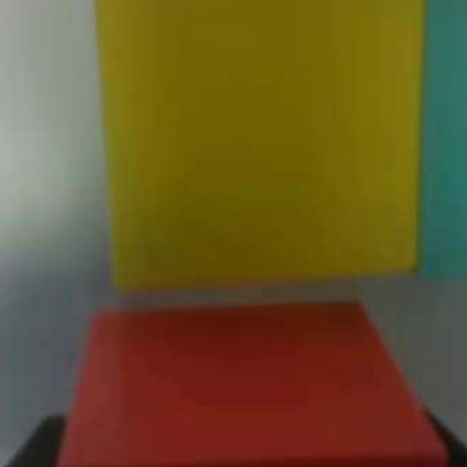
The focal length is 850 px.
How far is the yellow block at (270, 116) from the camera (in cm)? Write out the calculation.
Physical size ≈ 4.4 cm
Endpoints: (105, 123), (418, 111)
Size in pixels = √((418 − 105)² + (123 − 111)²) = 313 px
Distance from the camera = focal length × physical size / size in pixels = 850 × 4.4 / 313 = 11.9 cm
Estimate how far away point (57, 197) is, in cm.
14.4
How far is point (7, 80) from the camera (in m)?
0.140
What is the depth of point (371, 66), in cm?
11.7
